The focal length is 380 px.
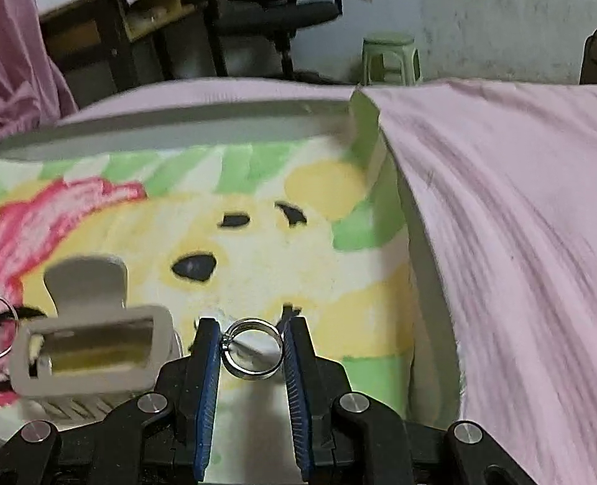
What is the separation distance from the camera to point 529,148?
0.871 ft

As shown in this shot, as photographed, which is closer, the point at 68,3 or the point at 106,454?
the point at 106,454

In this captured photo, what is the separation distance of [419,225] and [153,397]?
0.410ft

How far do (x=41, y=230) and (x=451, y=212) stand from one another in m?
0.254

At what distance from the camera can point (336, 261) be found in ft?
0.596

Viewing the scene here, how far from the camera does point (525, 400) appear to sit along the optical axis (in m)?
0.120

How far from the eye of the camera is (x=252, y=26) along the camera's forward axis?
127.5cm

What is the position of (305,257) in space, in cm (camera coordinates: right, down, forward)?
(0.4, 0.7, 18.6)

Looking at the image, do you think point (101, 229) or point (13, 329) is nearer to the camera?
point (13, 329)

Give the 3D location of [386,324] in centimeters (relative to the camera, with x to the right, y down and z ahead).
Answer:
(3.6, 3.3, 15.1)

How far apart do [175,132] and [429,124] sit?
0.209 m

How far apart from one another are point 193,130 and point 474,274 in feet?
0.722

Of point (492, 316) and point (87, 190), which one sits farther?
point (87, 190)

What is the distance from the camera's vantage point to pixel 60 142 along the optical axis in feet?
0.906

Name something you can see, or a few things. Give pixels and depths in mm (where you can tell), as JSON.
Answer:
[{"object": "silver ring", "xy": [253, 348]}, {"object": "pink sheet", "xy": [555, 249], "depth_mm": 178}]

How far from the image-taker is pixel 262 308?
16.2 cm

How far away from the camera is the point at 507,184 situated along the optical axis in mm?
228

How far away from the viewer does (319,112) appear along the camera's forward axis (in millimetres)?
268
